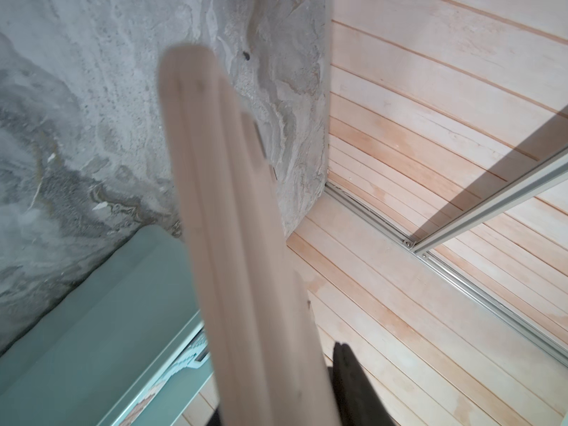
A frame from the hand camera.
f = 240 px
### Give me the range from the camera to the spot at pixel 419,101.
A) 13.6 cm
B) 7.9 cm
C) 23.4 cm
D) 40.2 cm
D

### Depth estimate for the spot at pixel 415,47, please.
A) 33.6 cm
B) 66.9 cm
A

### Need depth of the spot at pixel 45,50 from the camera.
A) 16.4 cm
B) 8.3 cm
A

### Tell me the distance from the viewpoint to the spot at pixel 425,25.
A) 20.3 cm
B) 30.7 cm
B

